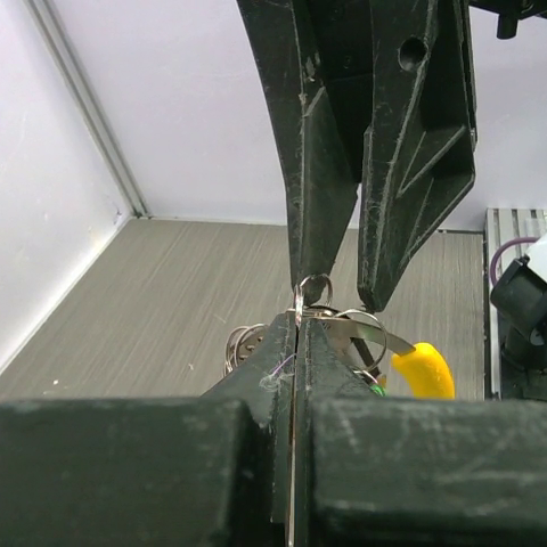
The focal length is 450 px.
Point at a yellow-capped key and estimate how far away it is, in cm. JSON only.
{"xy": [425, 369], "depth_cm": 16.1}
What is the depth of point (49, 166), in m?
0.775
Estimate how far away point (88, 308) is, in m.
0.764
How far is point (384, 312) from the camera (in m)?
0.654
